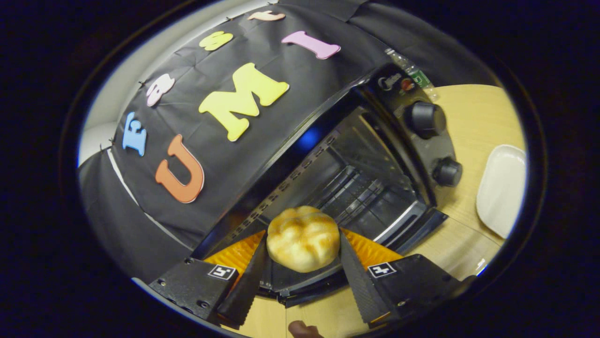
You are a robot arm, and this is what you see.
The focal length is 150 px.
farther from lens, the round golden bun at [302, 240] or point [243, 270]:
The round golden bun at [302, 240]
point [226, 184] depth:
57 cm
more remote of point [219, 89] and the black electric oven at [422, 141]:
Point [219, 89]
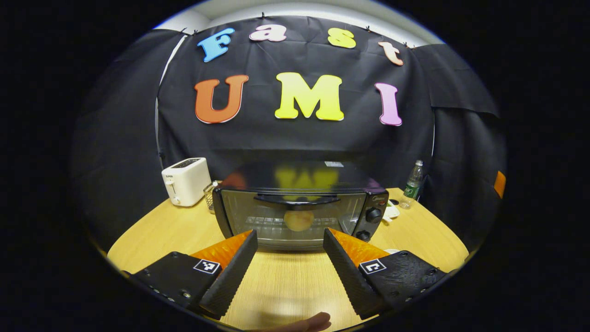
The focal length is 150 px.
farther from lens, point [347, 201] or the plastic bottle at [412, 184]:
The plastic bottle at [412, 184]
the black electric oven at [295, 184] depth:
26 cm
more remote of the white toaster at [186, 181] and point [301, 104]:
Point [301, 104]
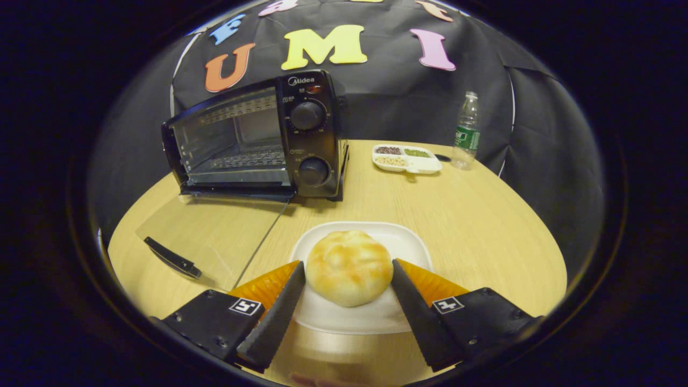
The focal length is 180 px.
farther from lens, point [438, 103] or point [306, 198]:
Point [438, 103]
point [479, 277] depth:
13 cm
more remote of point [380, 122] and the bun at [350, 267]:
Point [380, 122]
